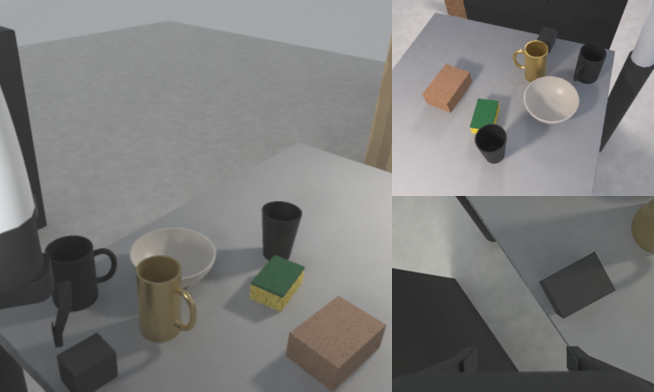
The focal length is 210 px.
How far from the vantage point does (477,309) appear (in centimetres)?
93.8

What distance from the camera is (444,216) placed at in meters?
0.930

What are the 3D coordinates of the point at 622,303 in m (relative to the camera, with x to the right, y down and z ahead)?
(0.128, 0.012, 0.271)

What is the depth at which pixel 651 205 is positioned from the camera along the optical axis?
0.231m

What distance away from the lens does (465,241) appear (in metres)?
0.932

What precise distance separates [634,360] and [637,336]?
1.25 inches

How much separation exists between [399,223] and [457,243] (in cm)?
26.8

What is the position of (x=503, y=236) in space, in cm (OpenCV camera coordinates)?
(-2.5, -7.4, 26.9)

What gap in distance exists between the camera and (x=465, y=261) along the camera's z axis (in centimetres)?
93.4

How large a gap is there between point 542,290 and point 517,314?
676 mm

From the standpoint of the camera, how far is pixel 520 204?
0.269 m

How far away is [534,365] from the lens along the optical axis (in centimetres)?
94.3

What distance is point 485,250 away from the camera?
0.933 metres

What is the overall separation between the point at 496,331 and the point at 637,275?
2.442ft

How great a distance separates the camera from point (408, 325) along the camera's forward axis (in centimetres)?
40.6

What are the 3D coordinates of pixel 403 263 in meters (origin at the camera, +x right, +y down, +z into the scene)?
(-0.527, -0.135, 0.934)
